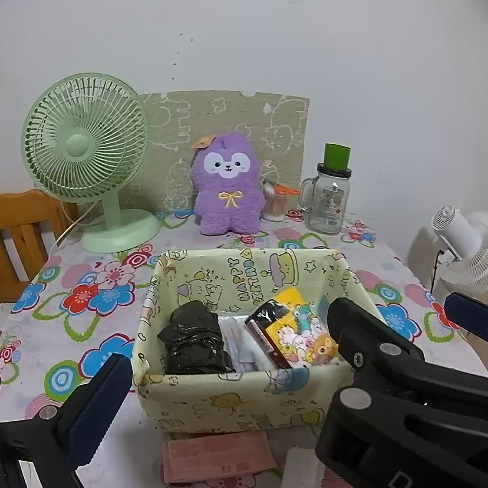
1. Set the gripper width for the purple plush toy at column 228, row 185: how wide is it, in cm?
It measures about 14 cm.
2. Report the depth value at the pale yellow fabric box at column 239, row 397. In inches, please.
6 in.
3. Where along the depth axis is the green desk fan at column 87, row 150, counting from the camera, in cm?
It's 30 cm away.
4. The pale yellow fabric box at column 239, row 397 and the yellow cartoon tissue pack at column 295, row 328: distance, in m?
My estimate is 0.08 m.
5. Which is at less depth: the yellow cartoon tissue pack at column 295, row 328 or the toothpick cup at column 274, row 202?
The yellow cartoon tissue pack, I think.
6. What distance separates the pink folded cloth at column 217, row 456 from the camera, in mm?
It's about 186 mm away.
